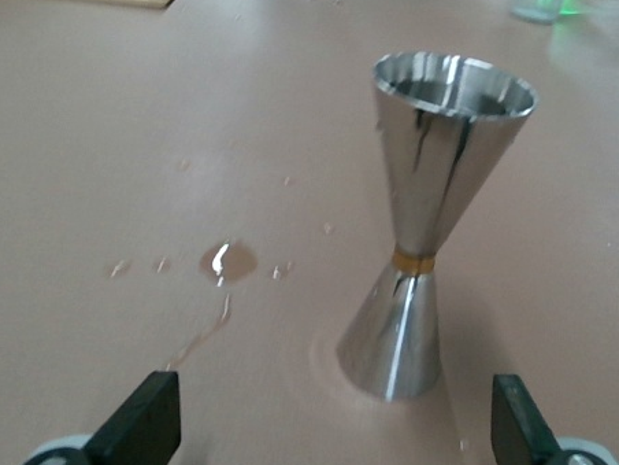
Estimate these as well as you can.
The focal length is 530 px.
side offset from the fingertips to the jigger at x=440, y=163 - Right 29 mm.
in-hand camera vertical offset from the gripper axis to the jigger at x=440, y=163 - Up 69 mm.
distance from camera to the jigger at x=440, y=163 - 143 mm.
